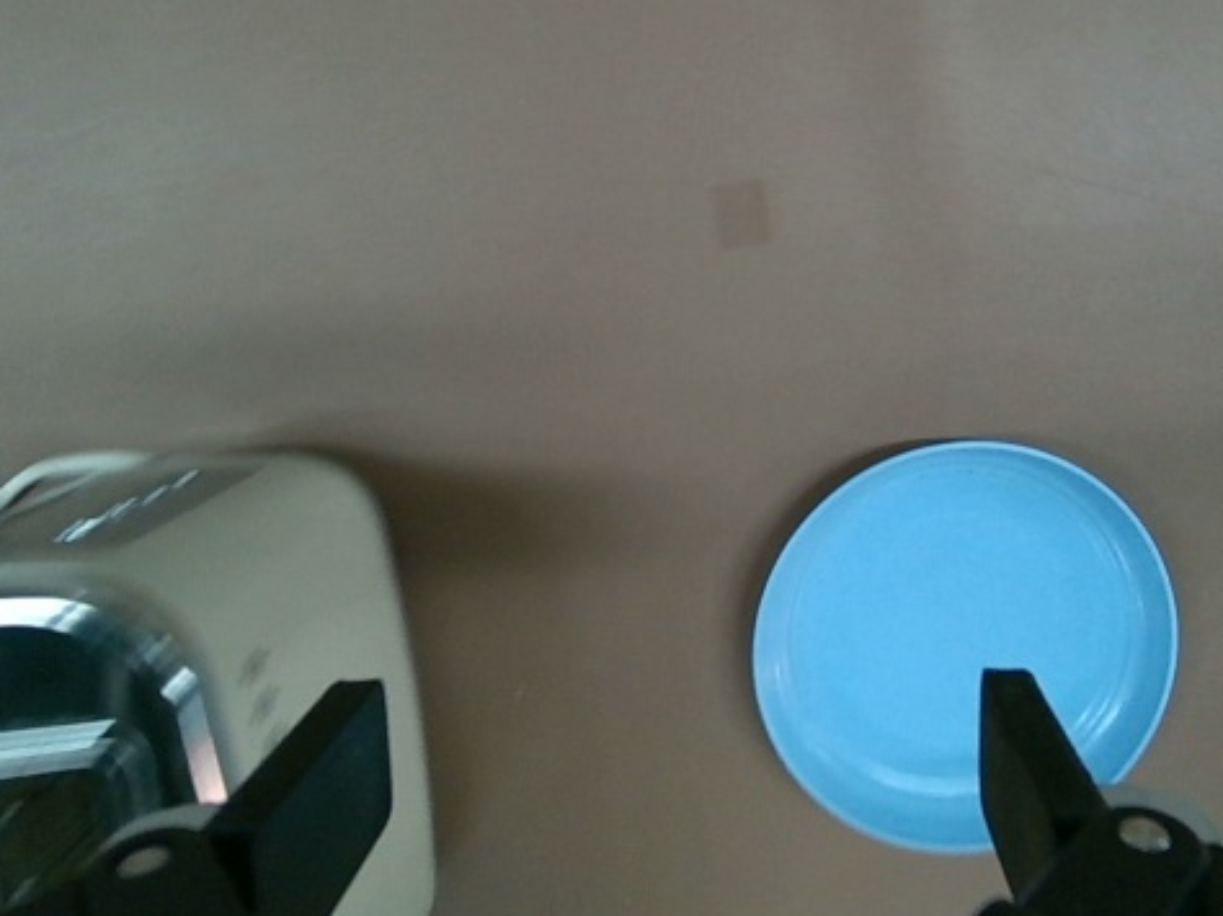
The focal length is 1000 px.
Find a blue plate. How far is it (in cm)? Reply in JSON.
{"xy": [966, 558], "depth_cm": 47.4}
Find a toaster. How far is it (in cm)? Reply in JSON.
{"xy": [153, 612], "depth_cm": 29.0}
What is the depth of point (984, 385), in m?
0.47
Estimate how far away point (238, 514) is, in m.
0.36
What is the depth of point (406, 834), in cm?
42.3
